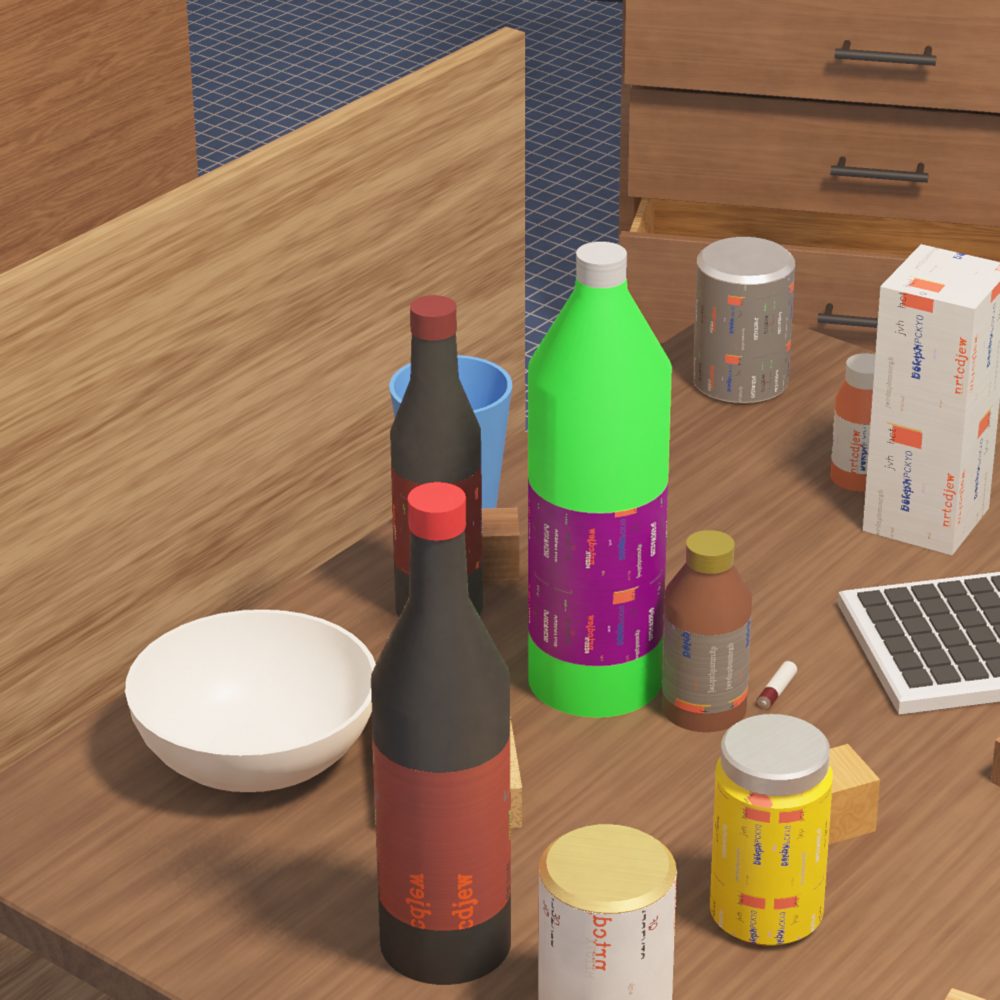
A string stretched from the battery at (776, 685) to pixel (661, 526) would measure 0.14 meters.
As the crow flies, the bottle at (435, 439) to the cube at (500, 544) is 0.14 meters.
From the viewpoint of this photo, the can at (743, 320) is 2.13 meters away.
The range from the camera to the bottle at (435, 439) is 1.84 meters.
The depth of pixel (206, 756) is 1.71 meters.
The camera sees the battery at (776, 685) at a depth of 1.84 meters.
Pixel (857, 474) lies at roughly 2.06 meters from the camera.
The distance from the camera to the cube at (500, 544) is 1.96 meters.
